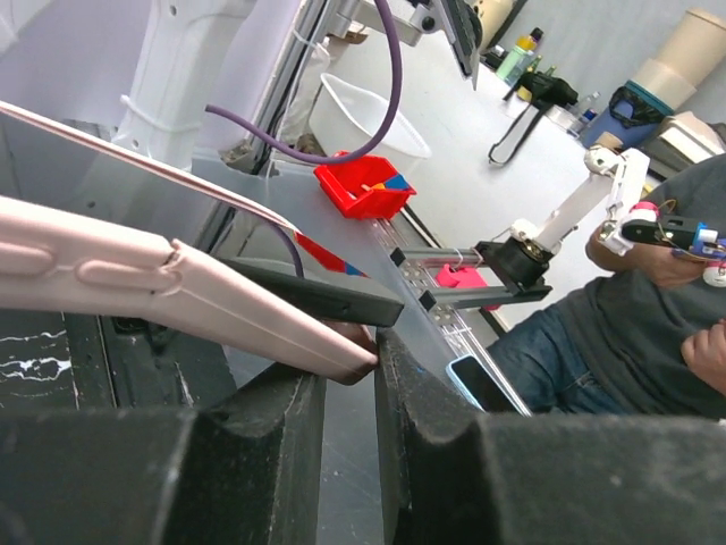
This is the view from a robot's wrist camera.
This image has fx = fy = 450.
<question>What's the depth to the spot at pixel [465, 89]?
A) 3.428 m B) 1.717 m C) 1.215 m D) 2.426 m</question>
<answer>D</answer>
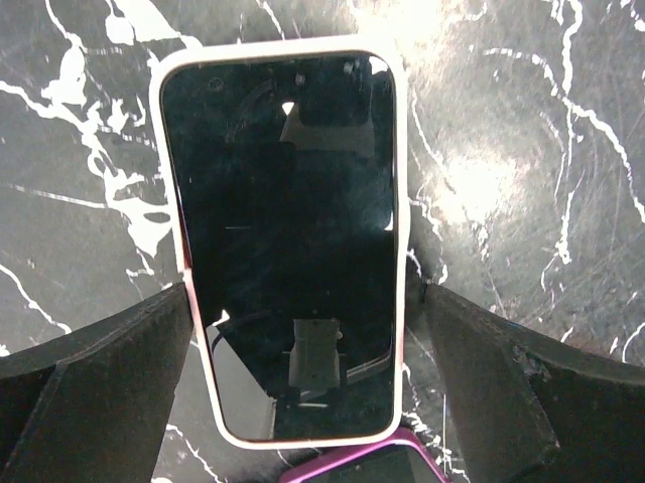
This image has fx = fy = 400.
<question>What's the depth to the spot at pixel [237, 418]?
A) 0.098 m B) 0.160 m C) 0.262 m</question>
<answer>B</answer>
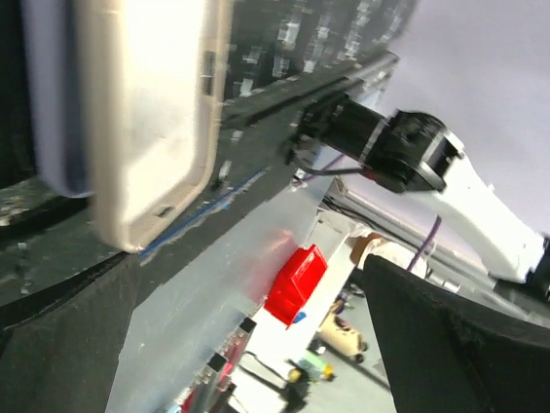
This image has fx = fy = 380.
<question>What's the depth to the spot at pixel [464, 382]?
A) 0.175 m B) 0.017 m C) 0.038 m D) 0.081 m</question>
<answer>D</answer>
